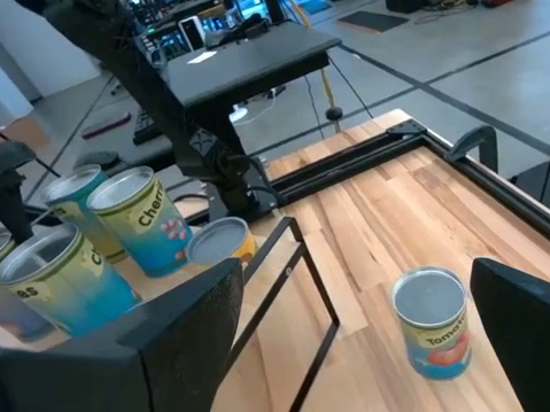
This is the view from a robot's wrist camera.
alignment offset from the tool axis to the tomato-labelled can at x=59, y=274:
Left by 8.9 inches / down by 3.9 inches.
